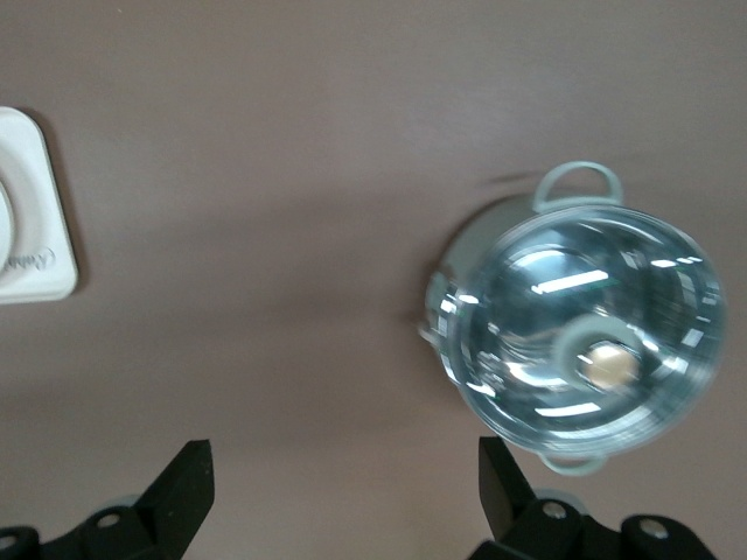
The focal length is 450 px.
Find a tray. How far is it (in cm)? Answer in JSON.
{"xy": [29, 233], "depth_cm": 53.6}
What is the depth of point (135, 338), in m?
0.572
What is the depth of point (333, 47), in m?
0.474
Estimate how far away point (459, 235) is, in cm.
51.8
